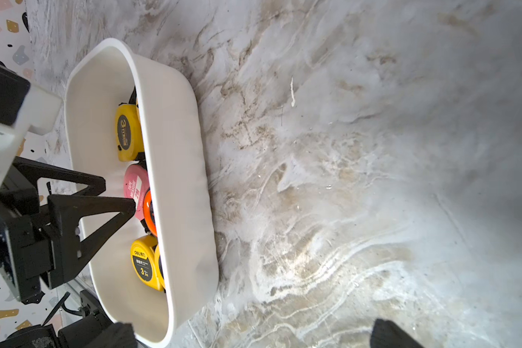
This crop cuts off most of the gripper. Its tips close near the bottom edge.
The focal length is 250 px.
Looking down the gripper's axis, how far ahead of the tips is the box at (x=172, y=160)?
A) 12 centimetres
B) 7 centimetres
A) 12 centimetres
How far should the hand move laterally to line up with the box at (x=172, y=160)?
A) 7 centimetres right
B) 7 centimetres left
B) 7 centimetres left
